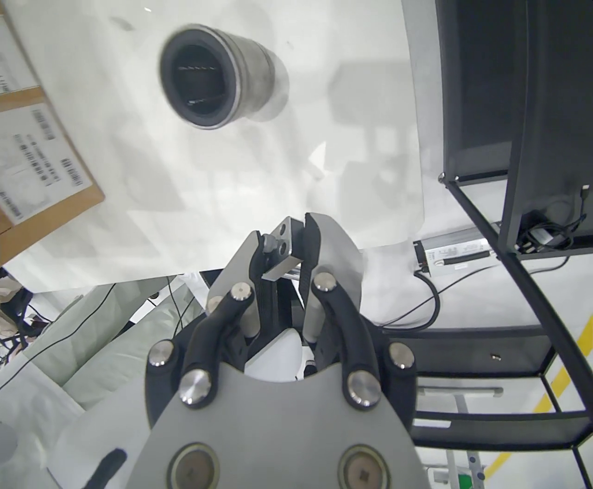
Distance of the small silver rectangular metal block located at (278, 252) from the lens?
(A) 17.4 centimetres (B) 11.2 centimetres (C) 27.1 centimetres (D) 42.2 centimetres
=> (B)
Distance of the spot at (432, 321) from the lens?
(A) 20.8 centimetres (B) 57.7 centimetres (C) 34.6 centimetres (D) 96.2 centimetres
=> (D)
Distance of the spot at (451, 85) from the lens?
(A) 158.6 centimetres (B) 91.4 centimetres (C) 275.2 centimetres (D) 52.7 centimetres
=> (D)
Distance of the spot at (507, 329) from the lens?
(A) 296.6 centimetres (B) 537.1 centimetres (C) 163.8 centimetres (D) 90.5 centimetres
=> (D)
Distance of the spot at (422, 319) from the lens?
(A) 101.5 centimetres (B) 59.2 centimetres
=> (A)
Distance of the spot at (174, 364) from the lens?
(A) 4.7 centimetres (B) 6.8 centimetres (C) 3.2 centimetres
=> (B)
